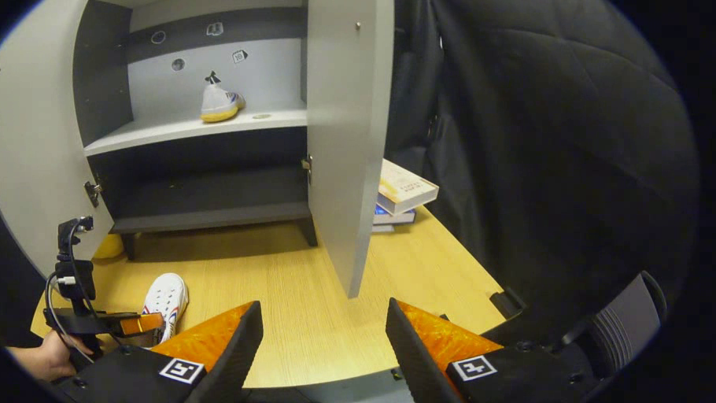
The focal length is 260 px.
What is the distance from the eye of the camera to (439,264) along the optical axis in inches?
21.51

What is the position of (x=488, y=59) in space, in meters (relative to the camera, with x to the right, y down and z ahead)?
(0.503, -0.577, 0.684)

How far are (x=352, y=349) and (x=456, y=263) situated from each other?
1.097 ft

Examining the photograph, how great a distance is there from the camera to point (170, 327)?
0.264 m

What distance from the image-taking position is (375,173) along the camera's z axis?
205 millimetres

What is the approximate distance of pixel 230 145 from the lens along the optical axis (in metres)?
0.616

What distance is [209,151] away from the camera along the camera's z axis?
59.9cm

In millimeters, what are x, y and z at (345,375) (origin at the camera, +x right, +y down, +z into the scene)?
(-7, 299, 295)

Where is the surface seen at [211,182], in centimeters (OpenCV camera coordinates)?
(-37.0, -5.6, 55.9)

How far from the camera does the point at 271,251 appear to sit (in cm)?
52.9

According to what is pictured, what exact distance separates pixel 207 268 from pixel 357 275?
366 mm

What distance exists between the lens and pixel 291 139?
26.55 inches

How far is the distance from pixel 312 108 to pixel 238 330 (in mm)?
347

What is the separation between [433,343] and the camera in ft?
0.306

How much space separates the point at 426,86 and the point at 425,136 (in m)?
0.250

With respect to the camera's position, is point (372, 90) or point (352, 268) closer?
point (372, 90)

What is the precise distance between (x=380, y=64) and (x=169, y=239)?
24.89 inches

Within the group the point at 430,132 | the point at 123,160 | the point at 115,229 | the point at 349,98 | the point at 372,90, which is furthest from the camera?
the point at 430,132

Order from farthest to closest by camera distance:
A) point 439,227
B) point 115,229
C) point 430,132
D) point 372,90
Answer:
point 430,132 > point 439,227 > point 115,229 > point 372,90

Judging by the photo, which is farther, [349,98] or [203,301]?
[203,301]

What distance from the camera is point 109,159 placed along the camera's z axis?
1.116 ft

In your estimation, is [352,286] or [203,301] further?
[203,301]

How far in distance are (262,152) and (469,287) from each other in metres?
0.660
